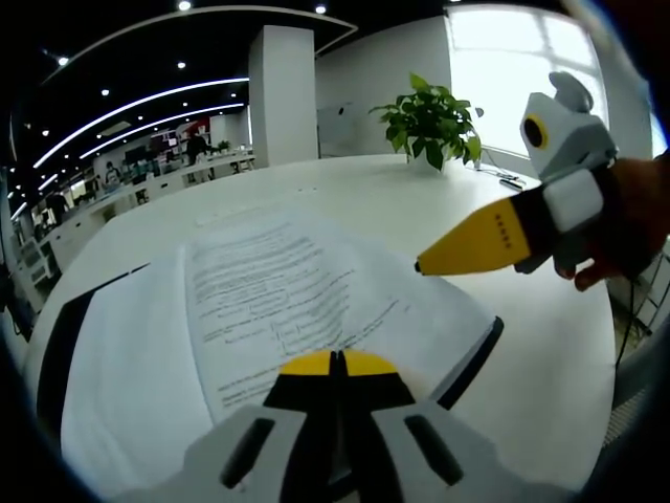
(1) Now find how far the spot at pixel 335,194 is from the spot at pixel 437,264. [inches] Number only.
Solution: 14.0
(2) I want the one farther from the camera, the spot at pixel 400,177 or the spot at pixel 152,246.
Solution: spot at pixel 400,177
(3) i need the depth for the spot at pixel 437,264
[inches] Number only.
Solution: 4.6
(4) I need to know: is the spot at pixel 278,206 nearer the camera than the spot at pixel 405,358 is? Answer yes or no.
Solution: No.
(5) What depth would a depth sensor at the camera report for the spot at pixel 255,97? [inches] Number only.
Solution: 87.7
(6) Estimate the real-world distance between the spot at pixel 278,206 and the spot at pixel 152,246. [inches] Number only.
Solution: 9.8
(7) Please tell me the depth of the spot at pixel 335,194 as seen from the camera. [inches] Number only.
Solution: 17.5
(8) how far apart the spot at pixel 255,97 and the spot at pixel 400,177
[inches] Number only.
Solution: 107.3
